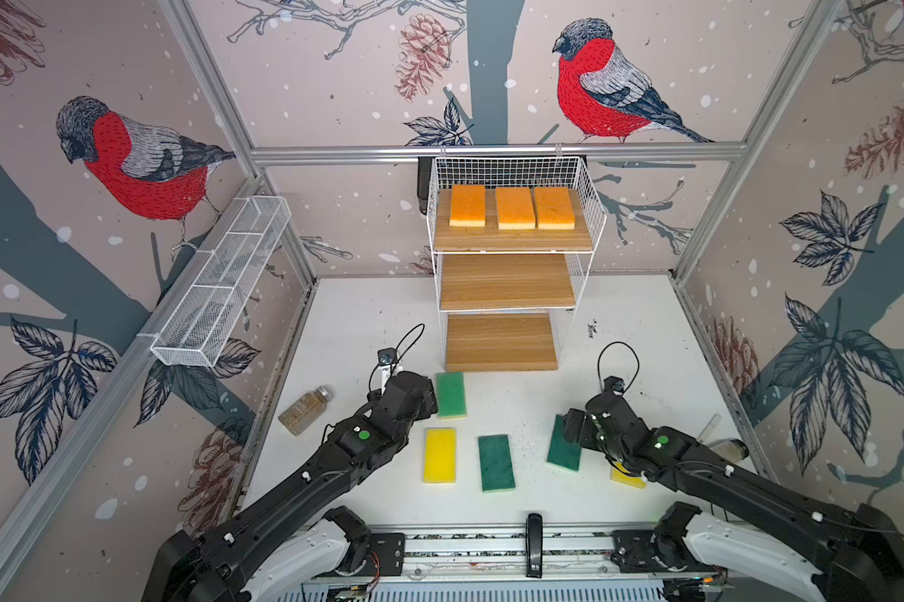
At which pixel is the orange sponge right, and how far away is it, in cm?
(554, 210), 74.7 cm
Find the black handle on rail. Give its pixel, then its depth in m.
(533, 524), 0.750 m
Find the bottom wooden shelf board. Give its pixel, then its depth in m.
(475, 343), 1.060 m
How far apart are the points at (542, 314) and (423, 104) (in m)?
0.62
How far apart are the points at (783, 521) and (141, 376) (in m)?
0.91
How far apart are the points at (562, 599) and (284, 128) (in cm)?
114.7
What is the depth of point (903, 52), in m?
0.60
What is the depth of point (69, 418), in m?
0.55
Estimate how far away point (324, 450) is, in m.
0.54
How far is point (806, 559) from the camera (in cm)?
45.5
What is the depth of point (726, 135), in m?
0.93
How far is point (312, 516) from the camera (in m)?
0.50
